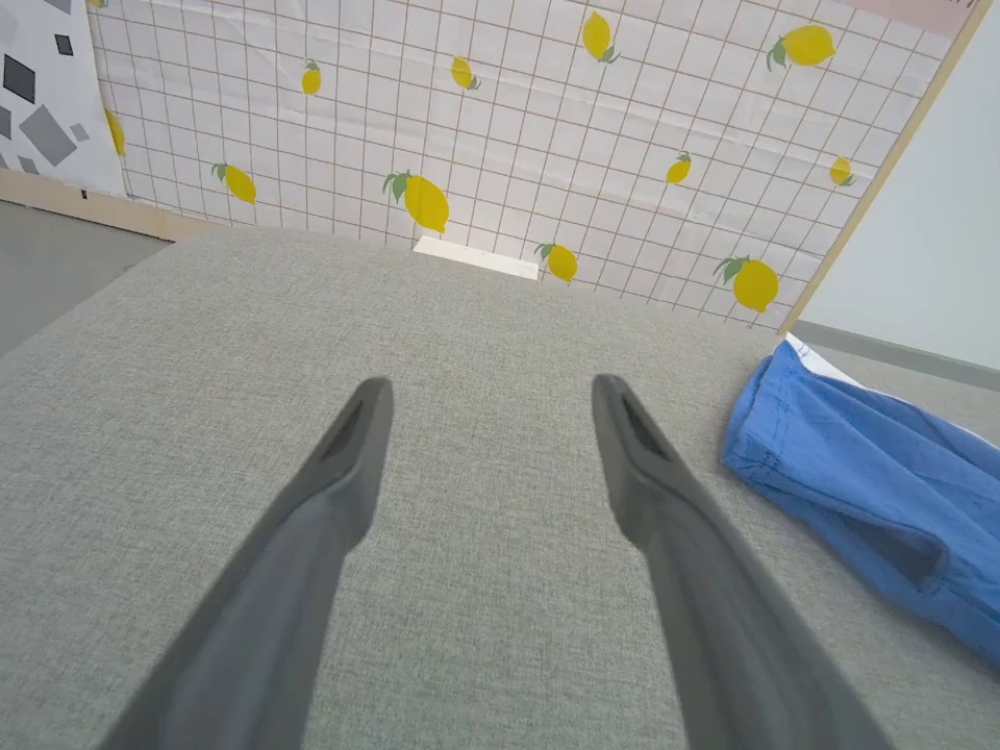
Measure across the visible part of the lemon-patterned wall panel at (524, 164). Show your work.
Actual span ~ 129.5 cm
Opposite edges: (123, 164), (893, 164)
Span in the image = 893 - 123 = 770 px
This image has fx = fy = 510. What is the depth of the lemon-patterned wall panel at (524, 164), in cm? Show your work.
Distance = focal length * actual span / span in the image = 510 * 129.5 / 770 = 85.8 cm
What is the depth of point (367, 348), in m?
0.300
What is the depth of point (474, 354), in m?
0.311
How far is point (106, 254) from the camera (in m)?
0.991
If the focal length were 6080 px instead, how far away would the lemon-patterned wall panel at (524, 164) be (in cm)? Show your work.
Distance = focal length * actual span / span in the image = 6080 * 129.5 / 770 = 1022.5 cm
